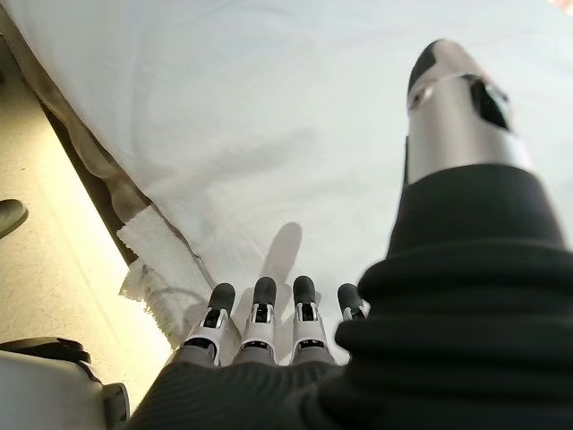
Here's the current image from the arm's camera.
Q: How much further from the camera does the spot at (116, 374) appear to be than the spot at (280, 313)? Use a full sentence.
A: Along the optical axis, the spot at (116, 374) is offset behind the spot at (280, 313) by 17.2 cm.
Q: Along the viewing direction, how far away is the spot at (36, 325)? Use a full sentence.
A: Seen from the camera, the spot at (36, 325) lies at a depth of 35.7 cm.
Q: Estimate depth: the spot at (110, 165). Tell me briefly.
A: The spot at (110, 165) is at a depth of 28.6 cm.
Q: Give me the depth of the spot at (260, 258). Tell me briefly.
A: The depth of the spot at (260, 258) is 18.4 cm.
